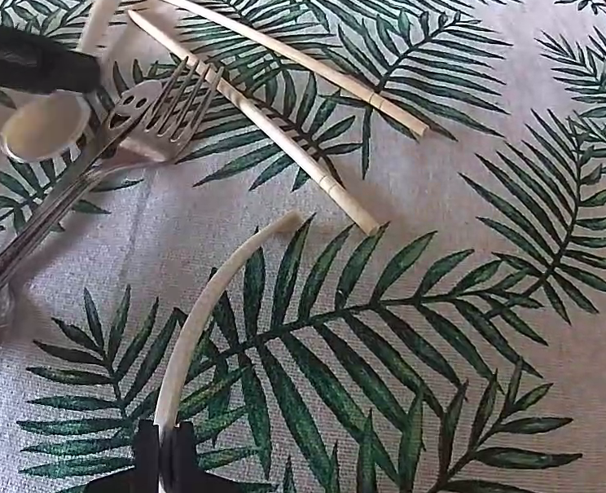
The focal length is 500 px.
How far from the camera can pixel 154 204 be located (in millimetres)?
180

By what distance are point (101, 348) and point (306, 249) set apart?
7.6 cm

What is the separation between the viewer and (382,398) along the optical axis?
14.6 cm

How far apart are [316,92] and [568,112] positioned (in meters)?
0.13

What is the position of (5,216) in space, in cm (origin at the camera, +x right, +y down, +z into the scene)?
(-11.8, -1.5, 17.6)

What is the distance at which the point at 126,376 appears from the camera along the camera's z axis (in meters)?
0.14

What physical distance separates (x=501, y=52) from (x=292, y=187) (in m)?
0.16

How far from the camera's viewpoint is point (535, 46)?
0.26 m

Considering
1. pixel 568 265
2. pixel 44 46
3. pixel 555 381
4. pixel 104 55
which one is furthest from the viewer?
pixel 104 55

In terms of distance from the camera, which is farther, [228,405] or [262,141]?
[262,141]

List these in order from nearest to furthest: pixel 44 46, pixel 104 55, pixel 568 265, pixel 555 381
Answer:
pixel 44 46
pixel 555 381
pixel 568 265
pixel 104 55

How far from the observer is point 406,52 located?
238mm

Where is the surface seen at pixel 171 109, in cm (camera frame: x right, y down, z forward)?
(-5.4, -6.1, 20.9)

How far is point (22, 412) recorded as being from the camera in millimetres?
134

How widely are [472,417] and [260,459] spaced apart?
6.7 cm

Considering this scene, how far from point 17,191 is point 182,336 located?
0.10 metres

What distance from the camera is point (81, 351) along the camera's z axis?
14.8cm

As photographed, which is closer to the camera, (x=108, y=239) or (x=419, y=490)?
(x=419, y=490)

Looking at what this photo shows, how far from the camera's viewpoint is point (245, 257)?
0.552 ft

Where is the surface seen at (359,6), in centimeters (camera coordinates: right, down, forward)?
(3.9, -13.3, 26.0)

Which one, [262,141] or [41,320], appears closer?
[41,320]

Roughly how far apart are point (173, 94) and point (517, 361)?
0.18m

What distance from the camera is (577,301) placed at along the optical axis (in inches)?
6.64
